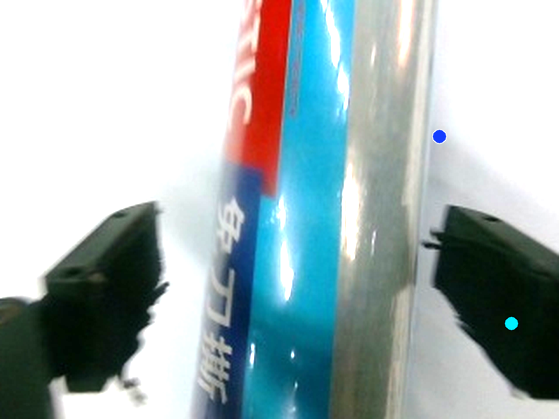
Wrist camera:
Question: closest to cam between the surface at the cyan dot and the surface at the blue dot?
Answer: The surface at the cyan dot is closer.

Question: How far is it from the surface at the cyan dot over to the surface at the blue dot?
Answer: Around 9.1cm.

